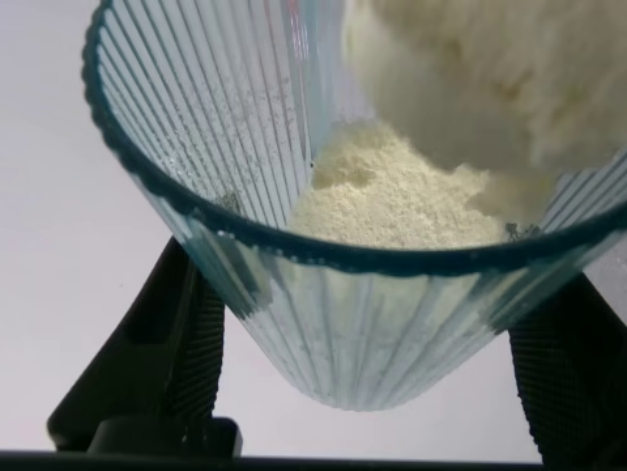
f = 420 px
<question>Depth to the spot at pixel (x=21, y=156), please.
a: 202 millimetres
b: 398 millimetres</question>
<answer>b</answer>
<question>Is the spot at pixel (x=7, y=251) nearer the camera than the spot at pixel (x=617, y=429) is?
a: Yes
b: No</question>
<answer>b</answer>
<question>depth from camera for the spot at pixel (x=568, y=353)
a: 76 millimetres
b: 39 millimetres
c: 20 millimetres
d: 148 millimetres</question>
<answer>a</answer>
<question>What's the depth of the spot at pixel (x=102, y=390) in this frame?
a: 46 millimetres
b: 70 millimetres</question>
<answer>b</answer>
